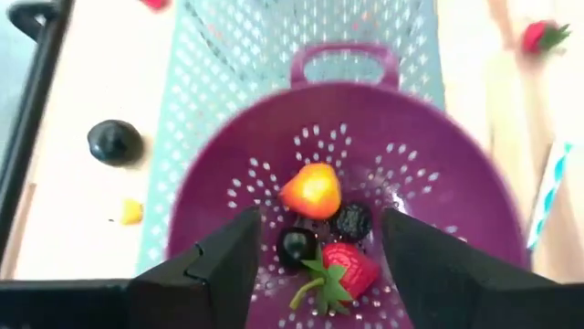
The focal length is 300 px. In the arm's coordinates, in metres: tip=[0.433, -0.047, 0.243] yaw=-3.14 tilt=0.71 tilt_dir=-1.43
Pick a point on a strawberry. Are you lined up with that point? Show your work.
Strawberry: pixel (347, 265)
Where the gripper would land if it went straight down: (326, 239)
Gap right in the image ≈ 0.011 m
Gap up in the image ≈ -0.014 m
Image right, in the arm's axes = (cos(yaw), sin(yaw)) = (cos(-3.14), sin(-3.14)) = (-1.000, -0.002)
Image up, in the arm's axes = (-sin(yaw), cos(yaw)) = (0.002, -1.000)
Move = gap right * image right + gap up * image up = 0.011 * (-1.000, -0.002) + (-0.014) * (0.002, -1.000) = (-0.011, 0.014) m
New position = tip + move = (0.433, -0.047) + (-0.011, 0.014) = (0.422, -0.033) m
Distance to move = sqrt((-0.011)^2 + 0.014^2) = 0.018 m
Lined up (within 0.02 m)? 0.018 < 0.02, so yes
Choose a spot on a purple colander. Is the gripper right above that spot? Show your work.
Purple colander: pixel (366, 191)
Where the gripper would land if it went straight down: (326, 239)
Gap right in the image ≈ 0.025 m
Gap up in the image ≈ 0.027 m
Image right, in the arm's axes = (cos(yaw), sin(yaw)) = (cos(-3.14), sin(-3.14)) = (-1.000, -0.002)
Image up, in the arm's axes = (-sin(yaw), cos(yaw)) = (0.002, -1.000)
Move = gap right * image right + gap up * image up = 0.025 * (-1.000, -0.002) + 0.027 * (0.002, -1.000) = (-0.025, -0.027) m
New position = tip + move = (0.433, -0.047) + (-0.025, -0.027) = (0.408, -0.074) m
Distance to move = sqrt((-0.025)^2 + (-0.027)^2) = 0.037 m
Lined up (within 0.02 m)? 0.037 >= 0.02, so no
